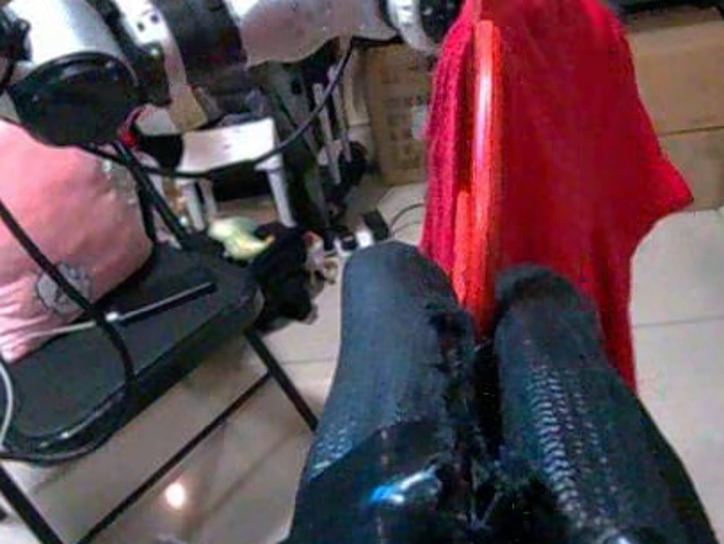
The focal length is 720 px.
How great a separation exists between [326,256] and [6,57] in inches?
53.44

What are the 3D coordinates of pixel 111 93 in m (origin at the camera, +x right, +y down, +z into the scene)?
(-0.130, -0.093, 0.373)

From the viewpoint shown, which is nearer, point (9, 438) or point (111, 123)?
point (111, 123)

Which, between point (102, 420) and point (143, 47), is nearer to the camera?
point (143, 47)

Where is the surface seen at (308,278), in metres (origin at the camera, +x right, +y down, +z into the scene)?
(-0.118, 0.013, 1.621)

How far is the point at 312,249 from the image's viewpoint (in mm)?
1616

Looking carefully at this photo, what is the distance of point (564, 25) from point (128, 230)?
94.5 cm

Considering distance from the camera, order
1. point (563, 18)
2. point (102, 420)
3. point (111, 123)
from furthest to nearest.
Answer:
point (102, 420), point (111, 123), point (563, 18)

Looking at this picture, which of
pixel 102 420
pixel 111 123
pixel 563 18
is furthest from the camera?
pixel 102 420

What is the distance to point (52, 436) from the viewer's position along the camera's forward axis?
0.884 meters

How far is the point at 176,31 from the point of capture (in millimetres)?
398

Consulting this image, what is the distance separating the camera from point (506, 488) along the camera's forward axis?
0.211 ft

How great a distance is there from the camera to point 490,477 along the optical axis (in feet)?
0.212

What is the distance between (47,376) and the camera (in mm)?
961

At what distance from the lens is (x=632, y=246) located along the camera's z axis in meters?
0.242

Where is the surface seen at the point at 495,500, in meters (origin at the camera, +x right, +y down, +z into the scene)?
(0.012, 0.020, 0.064)

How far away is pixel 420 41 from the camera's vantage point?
17.78 inches

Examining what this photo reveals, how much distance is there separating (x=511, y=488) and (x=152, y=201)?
3.754 ft

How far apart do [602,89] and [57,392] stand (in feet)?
2.876

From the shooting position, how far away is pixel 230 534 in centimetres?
119.3

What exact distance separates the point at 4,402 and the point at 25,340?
94 millimetres

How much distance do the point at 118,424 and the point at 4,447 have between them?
0.447 feet

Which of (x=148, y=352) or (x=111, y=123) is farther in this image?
(x=148, y=352)
